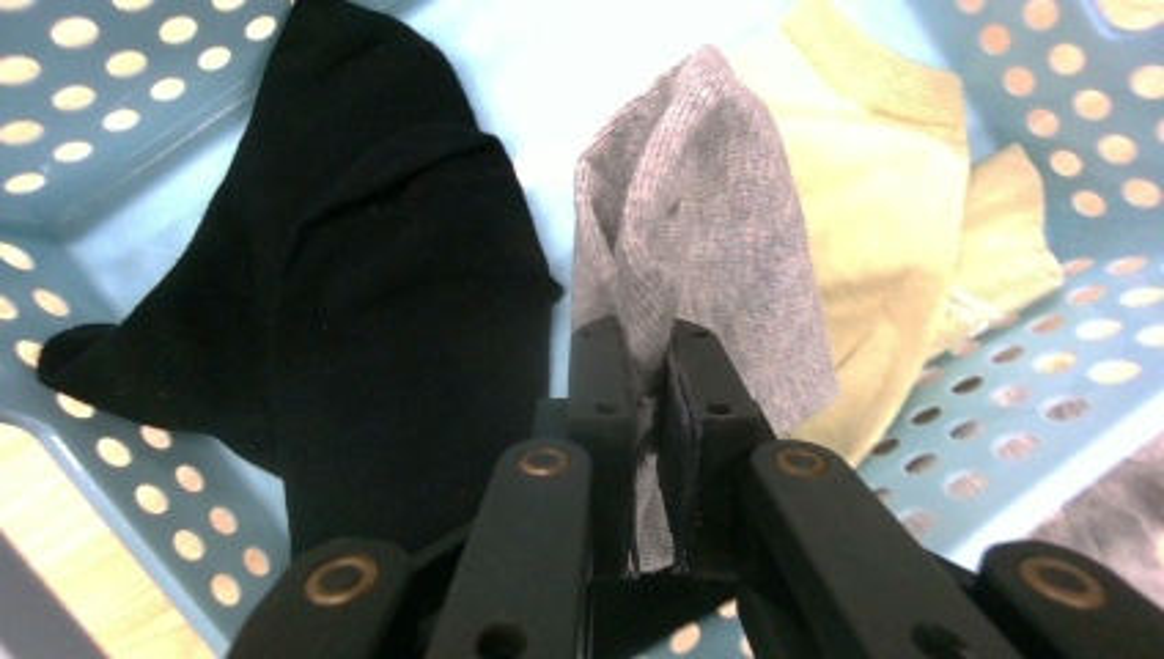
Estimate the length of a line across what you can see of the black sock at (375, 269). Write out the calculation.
Actual size: about 11.7 cm
Edges: (241, 454), (478, 130)
Size in pixels = sqrt((478 - 241)^2 + (454 - 130)^2) = 401 px
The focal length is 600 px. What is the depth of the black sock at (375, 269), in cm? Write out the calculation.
Distance = focal length * actual size / size in pixels = 600 * 11.7 / 401 = 17.5 cm
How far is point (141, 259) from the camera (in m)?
0.180
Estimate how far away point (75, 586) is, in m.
0.184
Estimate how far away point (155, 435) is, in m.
0.163
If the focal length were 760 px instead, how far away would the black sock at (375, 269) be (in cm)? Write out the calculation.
Distance = focal length * actual size / size in pixels = 760 * 11.7 / 401 = 22.2 cm
